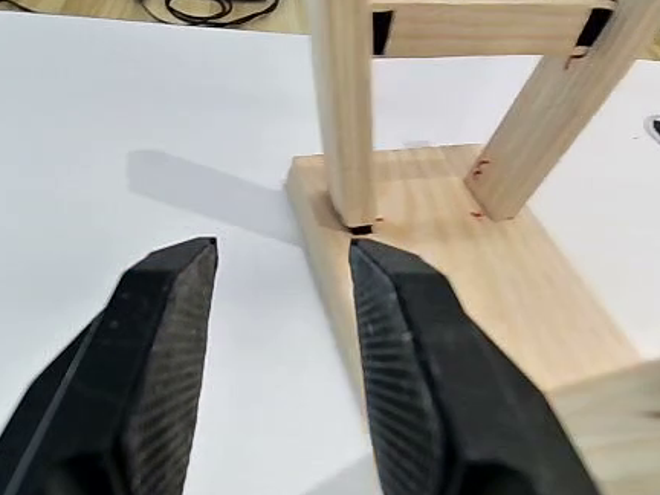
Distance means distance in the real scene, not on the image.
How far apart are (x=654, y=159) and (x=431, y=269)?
0.41 m

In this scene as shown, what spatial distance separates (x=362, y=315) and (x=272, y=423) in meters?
0.15

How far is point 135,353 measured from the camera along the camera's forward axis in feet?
0.19

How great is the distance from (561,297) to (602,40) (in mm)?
126

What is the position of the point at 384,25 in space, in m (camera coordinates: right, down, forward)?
(0.021, -0.089, 0.188)

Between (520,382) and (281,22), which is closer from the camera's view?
(520,382)

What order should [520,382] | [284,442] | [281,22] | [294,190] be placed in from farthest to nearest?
[281,22] > [294,190] > [284,442] > [520,382]

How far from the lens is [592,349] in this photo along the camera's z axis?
0.793 feet

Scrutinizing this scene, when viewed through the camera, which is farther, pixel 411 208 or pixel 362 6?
pixel 411 208

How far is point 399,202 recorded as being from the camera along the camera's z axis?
0.940 ft

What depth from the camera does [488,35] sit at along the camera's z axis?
205 mm

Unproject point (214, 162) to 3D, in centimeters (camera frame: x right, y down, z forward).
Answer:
(-8.1, -5.9, 31.6)

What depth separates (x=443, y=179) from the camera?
30.5 centimetres

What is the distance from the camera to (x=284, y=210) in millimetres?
299

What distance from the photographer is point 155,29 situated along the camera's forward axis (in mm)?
406

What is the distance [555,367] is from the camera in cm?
23.1

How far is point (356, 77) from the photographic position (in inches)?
7.55

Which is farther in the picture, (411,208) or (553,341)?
(411,208)

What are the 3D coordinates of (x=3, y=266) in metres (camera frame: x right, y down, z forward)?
(-0.178, 0.011, 0.238)

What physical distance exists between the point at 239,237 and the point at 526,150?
6.64 inches

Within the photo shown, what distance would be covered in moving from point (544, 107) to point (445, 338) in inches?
8.70

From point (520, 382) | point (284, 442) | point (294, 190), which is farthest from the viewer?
point (294, 190)

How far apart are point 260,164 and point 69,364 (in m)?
0.27
